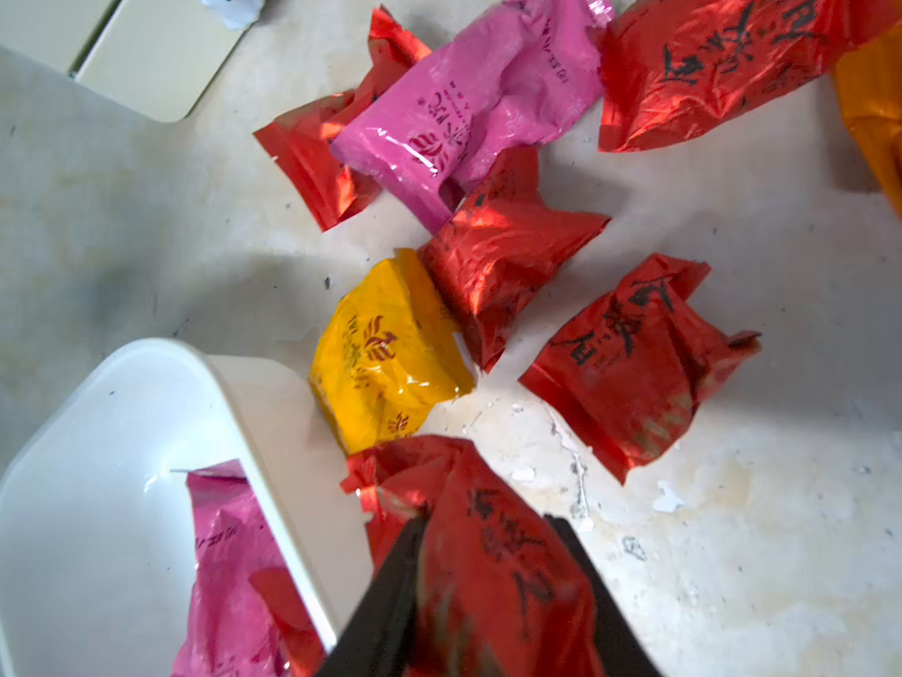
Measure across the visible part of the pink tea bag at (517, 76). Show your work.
Actual span ~ 12.1 cm
Edges: (381, 184), (610, 4)
Span in the image = sqrt((610 - 381)**2 + (184 - 4)**2) = 291 px
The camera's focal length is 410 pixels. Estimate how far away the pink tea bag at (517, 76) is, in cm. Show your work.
Distance = focal length * actual span / span in the image = 410 * 12.1 / 291 = 17.0 cm
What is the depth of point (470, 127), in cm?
15.3
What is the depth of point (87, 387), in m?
0.175
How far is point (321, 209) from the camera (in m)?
0.189
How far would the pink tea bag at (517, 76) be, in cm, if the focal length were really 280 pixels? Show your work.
Distance = focal length * actual span / span in the image = 280 * 12.1 / 291 = 11.6 cm
